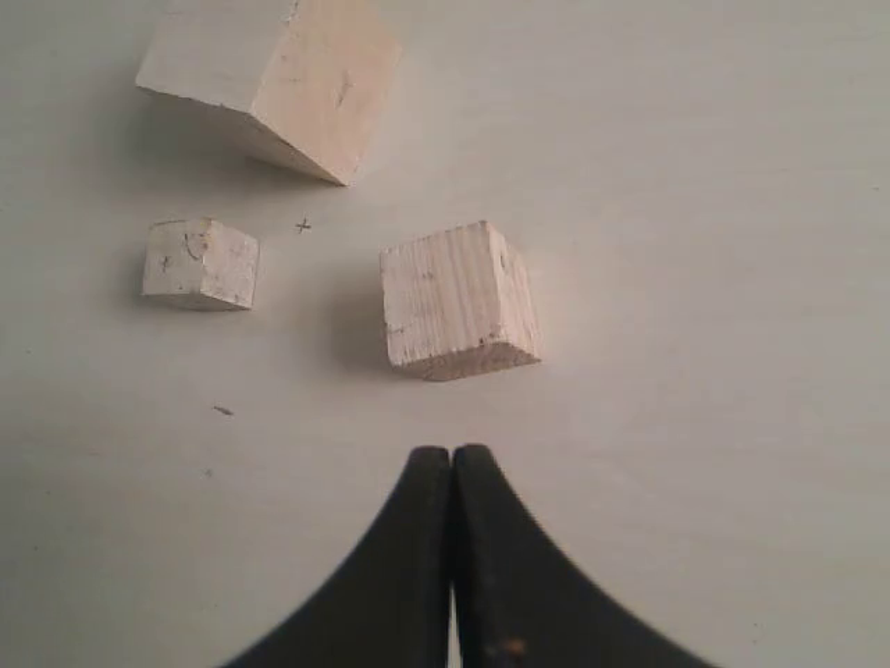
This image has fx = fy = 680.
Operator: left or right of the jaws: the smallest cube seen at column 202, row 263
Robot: It's left for the smallest cube seen at column 202, row 263.
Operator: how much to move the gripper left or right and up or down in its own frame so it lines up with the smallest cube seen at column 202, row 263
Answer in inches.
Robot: To line the gripper up with the smallest cube seen at column 202, row 263 in its own frame, it should move 4.7 inches to the left and 1.0 inches down.
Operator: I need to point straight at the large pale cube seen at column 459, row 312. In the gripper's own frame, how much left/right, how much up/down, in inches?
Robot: Go 0.3 inches to the right and 0.8 inches down.
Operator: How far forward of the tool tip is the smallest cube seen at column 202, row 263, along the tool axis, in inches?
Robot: That'd be 9.1 inches.
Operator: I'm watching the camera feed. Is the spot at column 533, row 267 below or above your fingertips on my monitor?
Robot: The spot at column 533, row 267 appears above the fingertips in the camera image.
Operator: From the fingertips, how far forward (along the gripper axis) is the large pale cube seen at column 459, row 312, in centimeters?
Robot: It's 14.9 centimeters.
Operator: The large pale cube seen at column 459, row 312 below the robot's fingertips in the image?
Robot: No.
